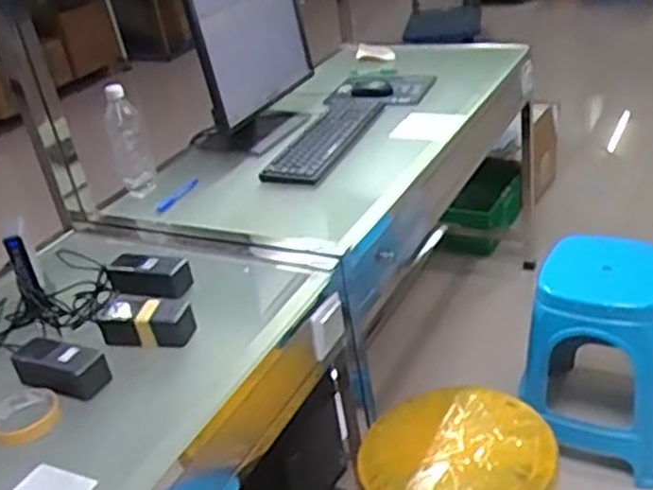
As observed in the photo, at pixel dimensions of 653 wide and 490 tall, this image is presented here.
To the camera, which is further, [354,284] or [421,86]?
[421,86]

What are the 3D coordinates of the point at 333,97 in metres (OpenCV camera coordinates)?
(0.016, -0.360, 1.854)

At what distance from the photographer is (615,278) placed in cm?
152.9

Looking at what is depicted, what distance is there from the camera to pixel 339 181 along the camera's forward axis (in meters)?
1.524

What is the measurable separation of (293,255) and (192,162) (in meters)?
0.525

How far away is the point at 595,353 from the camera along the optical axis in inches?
74.15

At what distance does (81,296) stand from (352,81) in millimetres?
1056

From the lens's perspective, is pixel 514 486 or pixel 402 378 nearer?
pixel 514 486

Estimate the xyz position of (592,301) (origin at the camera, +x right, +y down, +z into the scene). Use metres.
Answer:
(0.538, 0.114, 1.508)

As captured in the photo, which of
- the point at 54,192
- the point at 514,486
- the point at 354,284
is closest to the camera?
the point at 514,486

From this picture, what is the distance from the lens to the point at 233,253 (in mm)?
1280

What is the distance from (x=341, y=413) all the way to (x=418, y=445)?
14.34 inches

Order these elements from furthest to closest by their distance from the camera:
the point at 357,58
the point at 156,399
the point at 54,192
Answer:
1. the point at 357,58
2. the point at 54,192
3. the point at 156,399

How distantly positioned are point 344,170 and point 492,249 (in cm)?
112.7

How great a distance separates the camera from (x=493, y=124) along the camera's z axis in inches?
70.00

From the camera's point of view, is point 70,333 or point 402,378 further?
point 402,378

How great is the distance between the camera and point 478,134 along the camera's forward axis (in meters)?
1.704

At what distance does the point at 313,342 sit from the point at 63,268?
0.422 meters

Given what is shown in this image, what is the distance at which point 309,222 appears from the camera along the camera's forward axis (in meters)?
1.544

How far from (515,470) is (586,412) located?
0.859 metres

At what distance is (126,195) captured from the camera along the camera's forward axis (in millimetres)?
1486

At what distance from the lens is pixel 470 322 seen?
2158 mm

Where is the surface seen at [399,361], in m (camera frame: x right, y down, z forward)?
(0.197, 0.316, 2.045)
